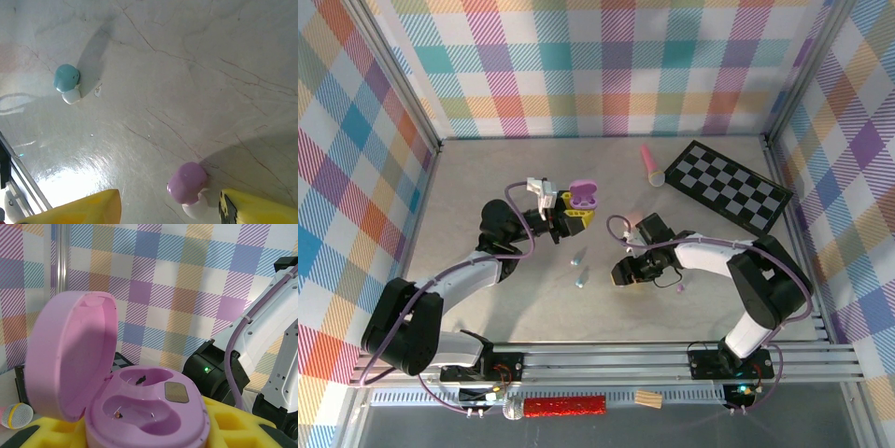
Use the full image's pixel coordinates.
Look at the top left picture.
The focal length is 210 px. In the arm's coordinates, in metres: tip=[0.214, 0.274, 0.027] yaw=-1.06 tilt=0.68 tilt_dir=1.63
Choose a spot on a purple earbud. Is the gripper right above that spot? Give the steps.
Purple earbud: at (187, 182)
Where the gripper would land: (176, 194)
Gap right in the picture ~ 0.005 m
Gap up in the picture ~ 0.006 m
Picture right, in the arm's axes = (cos(yaw), sin(yaw)) = (cos(-1.06), sin(-1.06)) = (0.489, -0.872)
Picture up, in the arm's axes = (-sin(yaw), cos(yaw)) = (0.872, 0.489)
Move = gap right * picture right + gap up * picture up = 0.005 * (0.489, -0.872) + 0.006 * (0.872, 0.489) = (0.008, -0.001) m
Target = tip + move = (0.214, 0.274) + (0.008, -0.001) = (0.222, 0.273) m
Distance to move = sqrt(0.008**2 + (-0.001)**2) = 0.008 m
Lined up (within 0.02 m)? 0.008 < 0.02, so yes
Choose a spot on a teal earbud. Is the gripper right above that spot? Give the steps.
Teal earbud: at (66, 79)
Where the gripper would land: (176, 194)
Gap right in the picture ~ -0.090 m
Gap up in the picture ~ 0.055 m
Picture right, in the arm's axes = (cos(yaw), sin(yaw)) = (cos(-1.06), sin(-1.06)) = (0.489, -0.872)
Picture up, in the arm's axes = (-sin(yaw), cos(yaw)) = (0.872, 0.489)
Move = gap right * picture right + gap up * picture up = -0.090 * (0.489, -0.872) + 0.055 * (0.872, 0.489) = (0.004, 0.105) m
Target = tip + move = (0.214, 0.274) + (0.004, 0.105) = (0.218, 0.379) m
Distance to move = sqrt(0.004**2 + 0.105**2) = 0.105 m
Lined up (within 0.02 m)? 0.105 >= 0.02, so no
